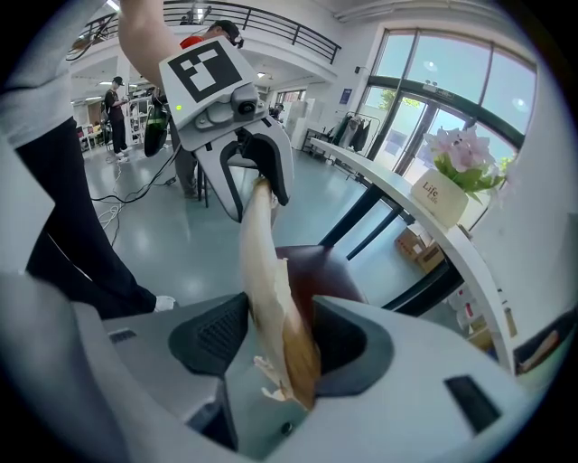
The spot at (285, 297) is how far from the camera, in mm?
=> 88
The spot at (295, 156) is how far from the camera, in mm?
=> 3246
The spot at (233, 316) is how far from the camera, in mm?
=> 78
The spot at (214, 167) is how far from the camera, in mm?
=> 123
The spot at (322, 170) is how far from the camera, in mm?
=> 2988
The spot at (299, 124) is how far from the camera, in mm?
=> 3605
